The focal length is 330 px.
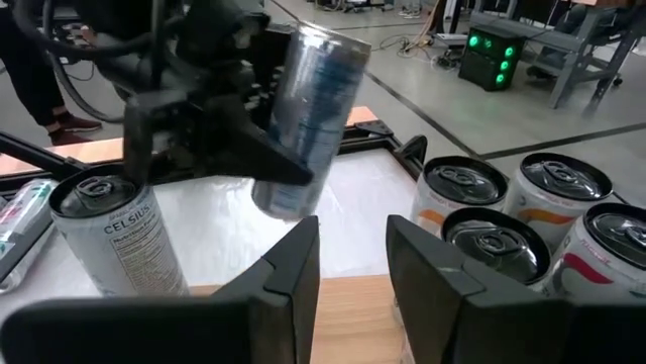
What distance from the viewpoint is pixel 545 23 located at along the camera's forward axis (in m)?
2.574

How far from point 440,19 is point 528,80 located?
1.055 meters

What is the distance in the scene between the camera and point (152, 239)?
21.9 cm

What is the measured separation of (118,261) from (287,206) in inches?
4.46

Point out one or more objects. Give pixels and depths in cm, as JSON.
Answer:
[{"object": "held can", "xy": [307, 120], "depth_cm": 20.9}]

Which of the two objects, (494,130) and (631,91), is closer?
(494,130)

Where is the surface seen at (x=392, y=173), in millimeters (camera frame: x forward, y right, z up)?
(555, 121, 12)

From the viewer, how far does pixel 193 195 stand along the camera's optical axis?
0.512 metres

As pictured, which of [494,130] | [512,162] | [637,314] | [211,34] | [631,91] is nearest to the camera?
[637,314]

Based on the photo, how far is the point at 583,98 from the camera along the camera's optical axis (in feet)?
8.735

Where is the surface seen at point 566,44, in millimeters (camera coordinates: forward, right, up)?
(2392, 1822, 1001)

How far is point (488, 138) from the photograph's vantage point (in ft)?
7.099

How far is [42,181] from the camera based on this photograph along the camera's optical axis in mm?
459

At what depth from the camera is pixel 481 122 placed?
233.5 centimetres

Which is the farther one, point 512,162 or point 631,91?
point 631,91

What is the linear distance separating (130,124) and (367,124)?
0.517m

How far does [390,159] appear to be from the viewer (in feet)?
1.942

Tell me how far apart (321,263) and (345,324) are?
0.114 metres
